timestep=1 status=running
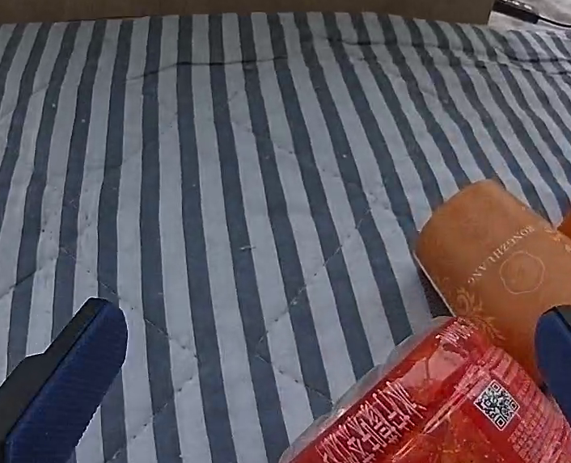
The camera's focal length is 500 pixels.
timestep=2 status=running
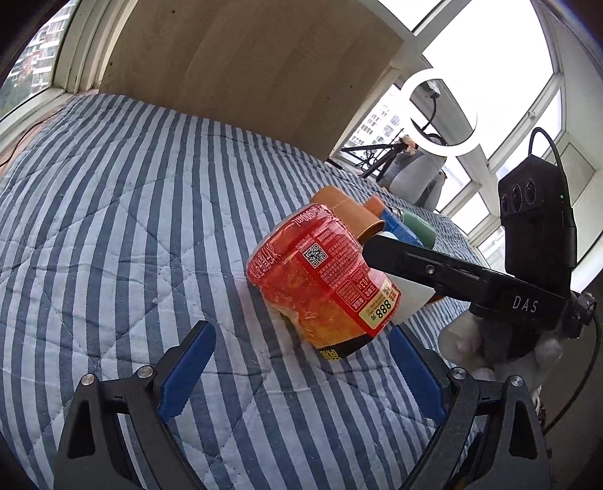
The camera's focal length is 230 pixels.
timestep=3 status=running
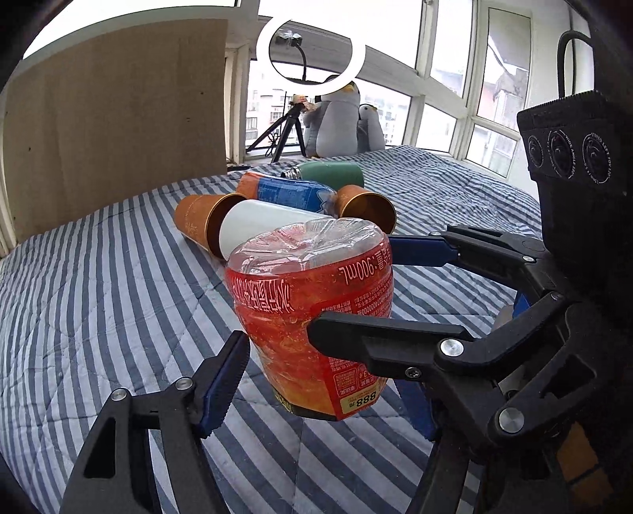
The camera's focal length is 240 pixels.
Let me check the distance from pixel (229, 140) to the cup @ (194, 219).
0.45 m
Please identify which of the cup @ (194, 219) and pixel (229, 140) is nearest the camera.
The cup @ (194, 219)
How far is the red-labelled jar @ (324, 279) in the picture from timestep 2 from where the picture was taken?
0.14 m
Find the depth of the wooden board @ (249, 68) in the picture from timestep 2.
0.32 m
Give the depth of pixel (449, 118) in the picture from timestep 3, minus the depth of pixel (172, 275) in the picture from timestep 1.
1.02 m
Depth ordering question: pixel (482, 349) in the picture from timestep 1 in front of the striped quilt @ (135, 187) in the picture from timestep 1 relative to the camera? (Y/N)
Y
